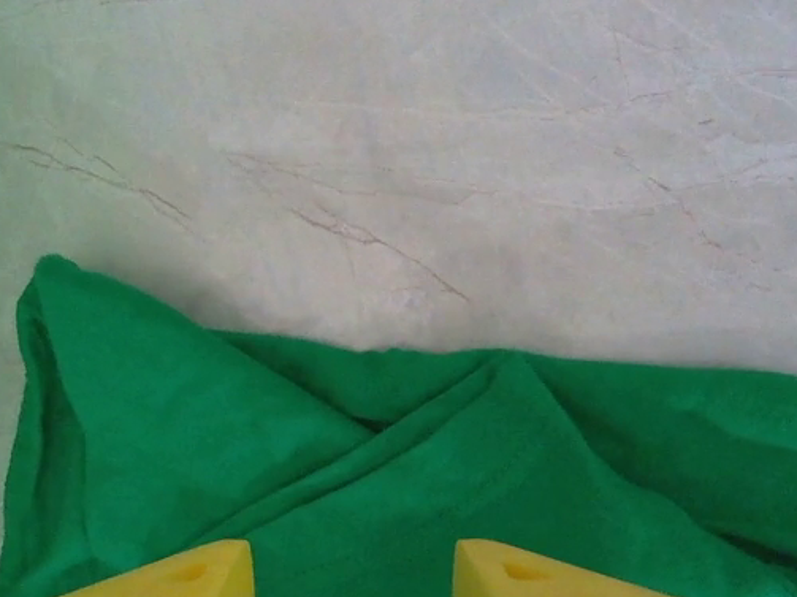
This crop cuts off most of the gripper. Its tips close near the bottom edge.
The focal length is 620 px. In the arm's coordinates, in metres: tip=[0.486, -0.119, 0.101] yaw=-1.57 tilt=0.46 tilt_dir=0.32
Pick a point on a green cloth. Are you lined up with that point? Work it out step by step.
Green cloth: pixel (707, 486)
Going straight down, the gripper lands at: (389, 472)
Error right in the picture ~ 0.077 m
Error up in the picture ~ -0.002 m
Picture right, in the arm's axes = (cos(yaw), sin(yaw)) = (cos(-1.57), sin(-1.57)) = (0.001, -1.000)
Picture up, in the arm's axes = (-sin(yaw), cos(yaw)) = (1.000, 0.001)
Move = error right * picture right + error up * picture up = 0.077 * (0.001, -1.000) + (-0.002) * (1.000, 0.001) = (-0.002, -0.077) m
Target = tip + move = (0.486, -0.119) + (-0.002, -0.077) = (0.484, -0.196) m
Distance to move = sqrt((-0.002)**2 + (-0.077)**2) = 0.077 m
Lined up (within 0.02 m)? 0.077 >= 0.02, so no
